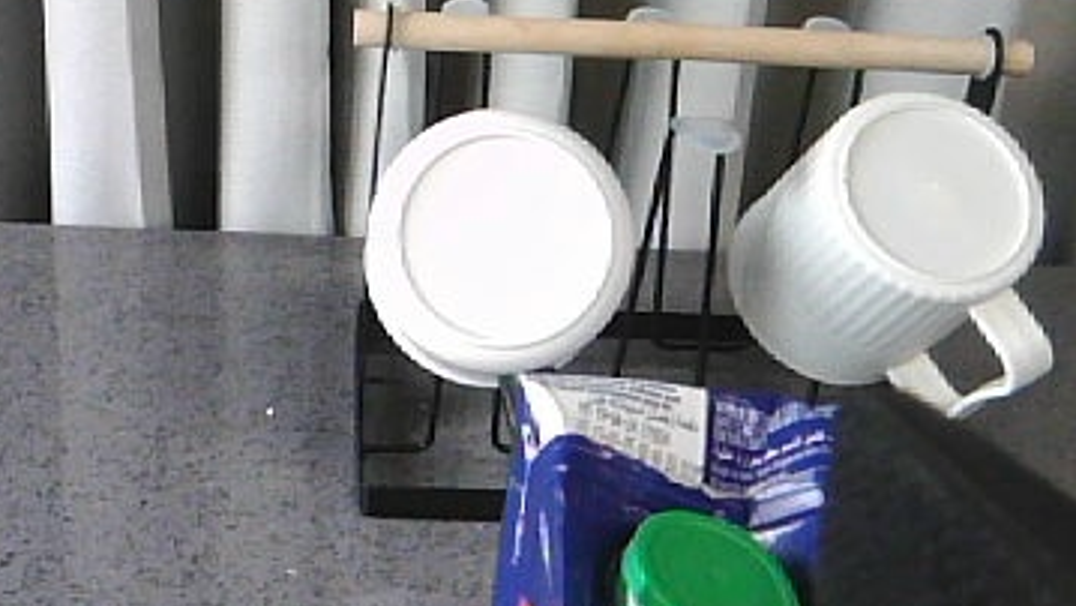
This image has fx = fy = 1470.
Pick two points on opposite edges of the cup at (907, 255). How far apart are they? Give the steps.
Actual size ≈ 11.1 cm
Endpoints: (728, 266), (1037, 248)
Apparent size = √((1037 - 728)² + (266 - 248)²) = 310 px
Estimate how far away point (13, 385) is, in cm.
60.8
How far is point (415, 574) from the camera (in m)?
0.52
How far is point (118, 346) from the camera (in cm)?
63.8
